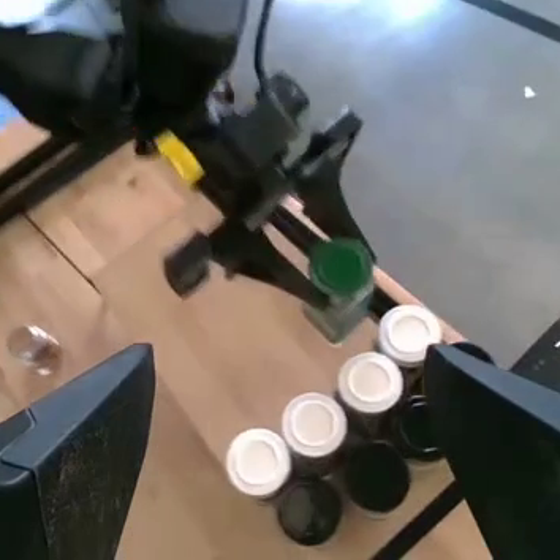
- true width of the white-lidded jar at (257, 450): 4.4 cm
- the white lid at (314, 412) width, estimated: 4.4 cm
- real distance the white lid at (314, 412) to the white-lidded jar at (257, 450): 4.8 cm
